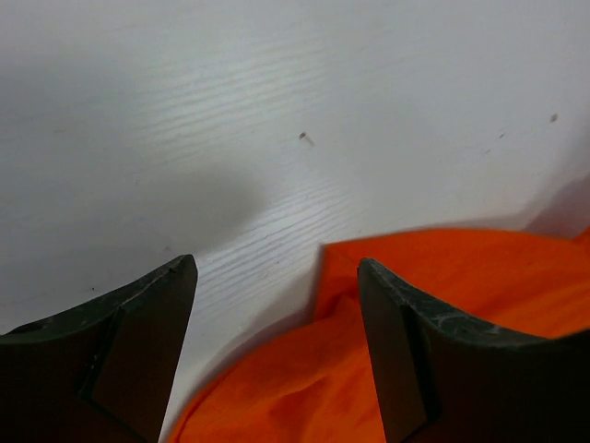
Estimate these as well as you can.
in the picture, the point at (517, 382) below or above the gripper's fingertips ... below
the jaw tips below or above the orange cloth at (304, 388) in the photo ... above
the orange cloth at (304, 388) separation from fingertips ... 12cm
